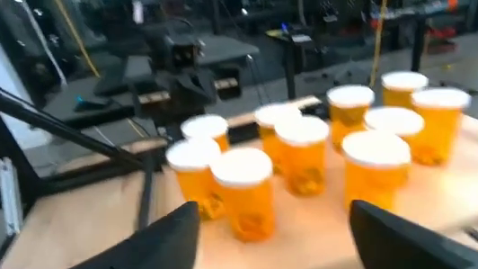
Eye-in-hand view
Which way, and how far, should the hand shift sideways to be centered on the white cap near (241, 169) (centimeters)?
left: 1.9 cm

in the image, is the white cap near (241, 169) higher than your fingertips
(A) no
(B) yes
(B) yes

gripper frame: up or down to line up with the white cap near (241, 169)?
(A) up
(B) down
(B) down

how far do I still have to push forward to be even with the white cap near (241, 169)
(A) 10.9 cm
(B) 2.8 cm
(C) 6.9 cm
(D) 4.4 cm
(A) 10.9 cm

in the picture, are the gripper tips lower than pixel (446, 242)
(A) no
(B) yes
(A) no

